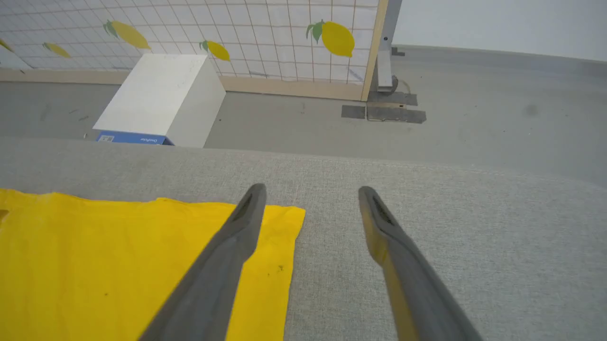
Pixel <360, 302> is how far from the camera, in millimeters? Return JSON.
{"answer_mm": 178}
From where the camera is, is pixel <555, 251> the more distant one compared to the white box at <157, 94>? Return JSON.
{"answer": false}
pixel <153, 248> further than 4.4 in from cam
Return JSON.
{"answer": true}
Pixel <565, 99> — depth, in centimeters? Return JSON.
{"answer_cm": 71.9}
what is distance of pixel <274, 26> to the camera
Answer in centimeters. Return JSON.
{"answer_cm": 57.9}
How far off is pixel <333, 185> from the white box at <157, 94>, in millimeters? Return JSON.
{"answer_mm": 618}
